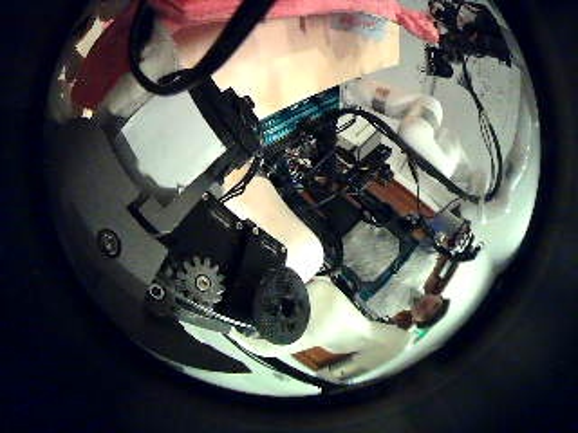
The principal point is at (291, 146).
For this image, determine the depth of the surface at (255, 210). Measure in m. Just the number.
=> 0.164
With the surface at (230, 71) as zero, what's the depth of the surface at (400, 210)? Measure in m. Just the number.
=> 0.850
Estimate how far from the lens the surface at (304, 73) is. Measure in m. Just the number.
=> 0.298
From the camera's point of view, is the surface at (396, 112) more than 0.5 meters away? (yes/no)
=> no
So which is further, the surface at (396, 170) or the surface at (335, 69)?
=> surface at (396, 170)
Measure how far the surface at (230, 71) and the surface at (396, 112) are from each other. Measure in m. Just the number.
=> 0.425
